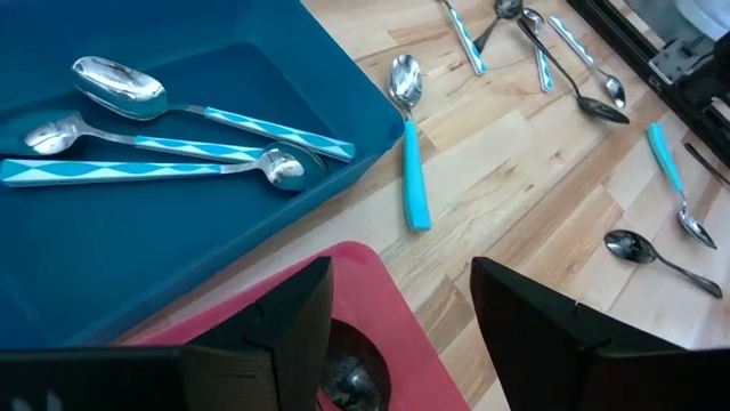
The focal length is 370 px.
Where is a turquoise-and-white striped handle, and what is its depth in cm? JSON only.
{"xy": [331, 147], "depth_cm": 30.5}
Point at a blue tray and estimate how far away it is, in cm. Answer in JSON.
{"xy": [112, 247], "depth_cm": 23.0}
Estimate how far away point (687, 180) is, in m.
0.514
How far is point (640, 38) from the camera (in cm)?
63.5
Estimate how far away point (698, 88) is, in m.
0.566
